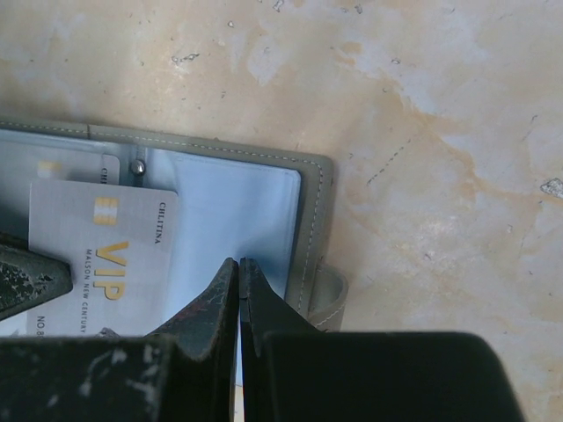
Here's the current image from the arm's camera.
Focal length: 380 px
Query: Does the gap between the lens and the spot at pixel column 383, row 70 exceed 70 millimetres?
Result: yes
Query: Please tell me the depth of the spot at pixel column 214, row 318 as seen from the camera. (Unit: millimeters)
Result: That's 86 millimetres.
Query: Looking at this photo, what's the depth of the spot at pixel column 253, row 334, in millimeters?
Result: 77 millimetres or so.
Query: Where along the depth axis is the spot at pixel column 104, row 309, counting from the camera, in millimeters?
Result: The spot at pixel column 104, row 309 sits about 153 millimetres away.
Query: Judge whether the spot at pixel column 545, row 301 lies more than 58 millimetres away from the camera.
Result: yes
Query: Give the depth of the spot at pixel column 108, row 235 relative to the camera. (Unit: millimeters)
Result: The camera is 147 millimetres from the spot at pixel column 108, row 235.
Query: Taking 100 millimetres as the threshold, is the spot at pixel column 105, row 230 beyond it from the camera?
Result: yes
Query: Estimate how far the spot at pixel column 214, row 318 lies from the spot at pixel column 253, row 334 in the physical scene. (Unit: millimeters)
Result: Best guess: 13 millimetres.
